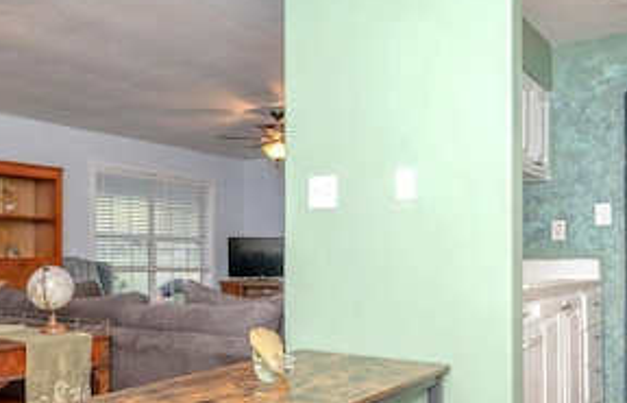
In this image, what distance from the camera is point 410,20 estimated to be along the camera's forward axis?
7.67 feet

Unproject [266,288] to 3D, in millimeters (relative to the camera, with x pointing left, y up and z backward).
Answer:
(607, -1145, -8196)

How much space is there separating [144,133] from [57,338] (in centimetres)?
480

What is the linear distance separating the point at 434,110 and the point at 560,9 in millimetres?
1904

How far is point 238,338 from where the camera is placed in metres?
2.97

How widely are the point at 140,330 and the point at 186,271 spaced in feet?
17.0

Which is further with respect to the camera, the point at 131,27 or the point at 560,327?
the point at 131,27

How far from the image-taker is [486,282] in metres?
2.09

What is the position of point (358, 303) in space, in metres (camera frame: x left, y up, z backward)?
(-0.16, -0.39, -2.36)

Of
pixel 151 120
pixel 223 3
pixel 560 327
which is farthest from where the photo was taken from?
pixel 151 120

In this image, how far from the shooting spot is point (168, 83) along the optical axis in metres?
5.30

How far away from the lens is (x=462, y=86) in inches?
86.9

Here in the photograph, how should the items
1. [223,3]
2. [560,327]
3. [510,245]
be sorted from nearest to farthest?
[510,245]
[560,327]
[223,3]

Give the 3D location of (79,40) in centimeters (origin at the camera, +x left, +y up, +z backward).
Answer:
(149, 100, -425)

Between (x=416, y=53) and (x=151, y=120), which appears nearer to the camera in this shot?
(x=416, y=53)

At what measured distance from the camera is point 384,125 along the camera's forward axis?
2358 millimetres

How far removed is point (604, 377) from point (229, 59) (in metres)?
3.28

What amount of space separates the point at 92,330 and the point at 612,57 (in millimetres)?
3427

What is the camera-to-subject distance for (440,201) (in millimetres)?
2211

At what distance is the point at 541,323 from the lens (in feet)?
8.63

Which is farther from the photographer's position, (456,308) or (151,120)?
(151,120)

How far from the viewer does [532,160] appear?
3.85m

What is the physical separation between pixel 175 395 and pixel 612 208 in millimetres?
3276
